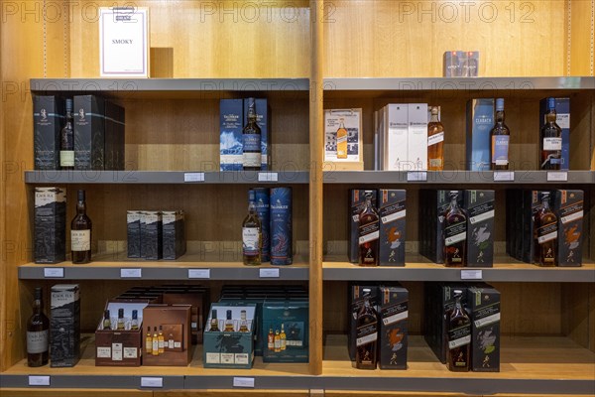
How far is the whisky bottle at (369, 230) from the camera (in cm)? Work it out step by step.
Opposite edges: (369, 197), (367, 265)
Physical size ~ 32.8 cm
Size in pixels = sqrt((369 - 367)**2 + (265 - 197)**2) = 68 px
Focal length ~ 460 px
Depth = focal length * physical size / size in pixels = 460 * 32.8 / 68 = 221.9 cm
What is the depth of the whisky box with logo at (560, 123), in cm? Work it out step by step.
Opposite edges: (561, 97), (560, 169)
Physical size ~ 35.7 cm
Size in pixels = sqrt((561 - 560)**2 + (169 - 97)**2) = 72 px
Depth = focal length * physical size / size in pixels = 460 * 35.7 / 72 = 228.1 cm
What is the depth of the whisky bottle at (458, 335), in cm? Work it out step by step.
Opposite edges: (458, 290), (458, 371)
Physical size ~ 38.2 cm
Size in pixels = 371 - 290 = 81 px
Depth = focal length * physical size / size in pixels = 460 * 38.2 / 81 = 216.9 cm
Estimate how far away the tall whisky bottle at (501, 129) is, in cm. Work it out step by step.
Opposite edges: (499, 98), (499, 170)
Physical size ~ 34.8 cm
Size in pixels = 170 - 98 = 72 px
Depth = focal length * physical size / size in pixels = 460 * 34.8 / 72 = 222.3 cm
